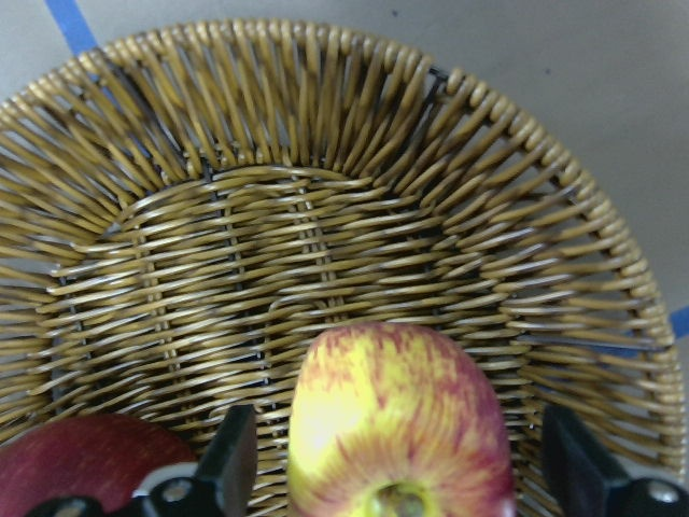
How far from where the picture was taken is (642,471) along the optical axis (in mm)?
146

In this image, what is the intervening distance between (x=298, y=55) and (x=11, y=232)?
110mm

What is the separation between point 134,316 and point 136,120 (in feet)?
0.231

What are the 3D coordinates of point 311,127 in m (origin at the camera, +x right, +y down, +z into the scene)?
(-0.012, -0.043, 0.163)

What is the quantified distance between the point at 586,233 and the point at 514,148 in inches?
1.29

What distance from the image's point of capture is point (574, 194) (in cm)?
14.0

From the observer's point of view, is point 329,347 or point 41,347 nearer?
point 329,347

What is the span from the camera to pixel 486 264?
173 millimetres

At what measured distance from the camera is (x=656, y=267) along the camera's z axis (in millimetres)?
180

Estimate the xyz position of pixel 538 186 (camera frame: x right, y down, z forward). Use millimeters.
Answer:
(56, -21, 146)

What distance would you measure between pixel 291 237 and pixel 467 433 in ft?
0.297

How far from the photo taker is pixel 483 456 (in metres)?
0.120

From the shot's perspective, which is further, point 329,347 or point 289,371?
point 289,371

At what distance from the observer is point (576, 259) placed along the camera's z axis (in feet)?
0.513

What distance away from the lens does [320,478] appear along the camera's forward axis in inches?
4.77

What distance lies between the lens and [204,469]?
4.52 inches

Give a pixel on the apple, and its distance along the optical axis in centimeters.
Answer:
(397, 432), 11.7 centimeters

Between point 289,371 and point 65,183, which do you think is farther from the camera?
point 289,371
